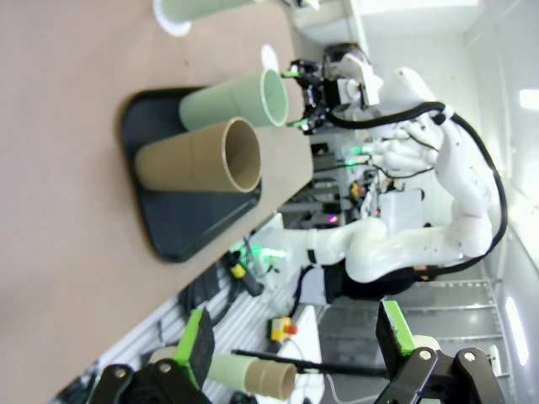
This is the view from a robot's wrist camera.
- Does the tan cup seen at (x=216, y=157) surpass 0.13 m in width? True or false?
= false
- The black tray is how far from the camera, in metres?
= 0.480
